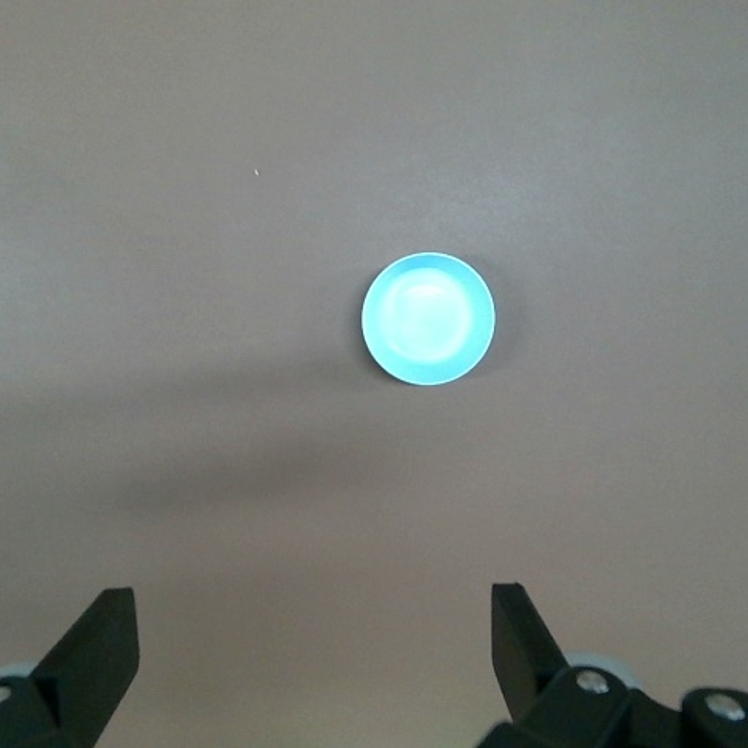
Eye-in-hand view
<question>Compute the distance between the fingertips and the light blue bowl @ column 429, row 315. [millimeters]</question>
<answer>434 millimeters.</answer>
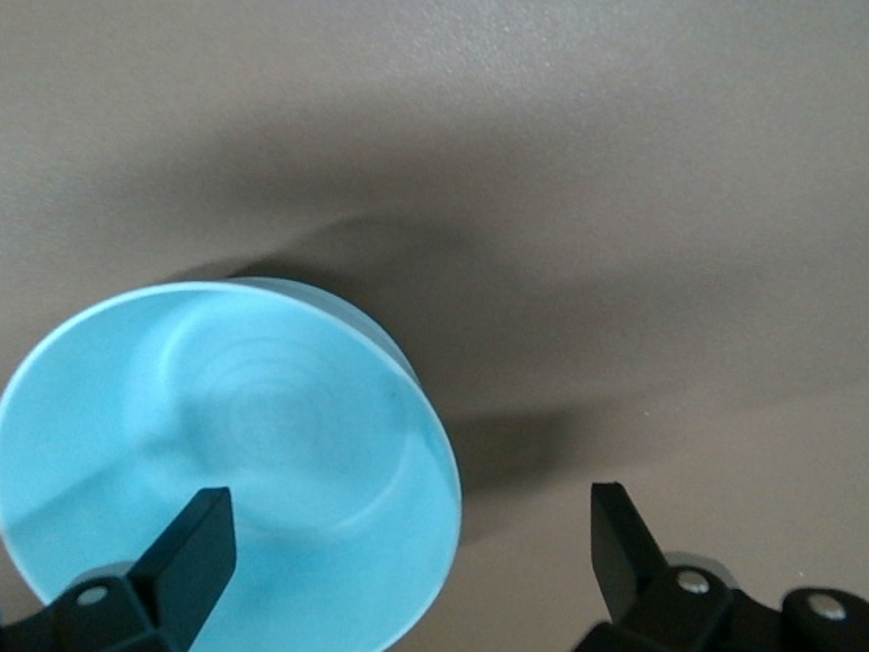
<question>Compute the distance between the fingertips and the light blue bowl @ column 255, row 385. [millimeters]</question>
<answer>65 millimeters.</answer>
